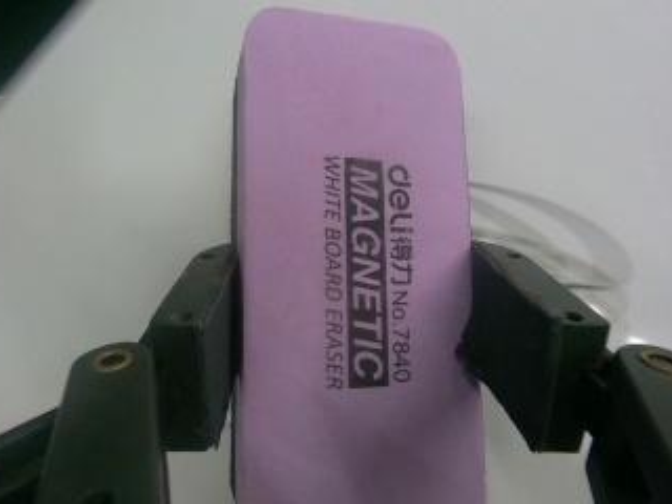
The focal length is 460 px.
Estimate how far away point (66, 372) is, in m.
0.145
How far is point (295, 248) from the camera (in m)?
0.084
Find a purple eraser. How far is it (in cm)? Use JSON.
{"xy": [360, 404], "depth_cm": 8.5}
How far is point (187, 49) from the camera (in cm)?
16.5
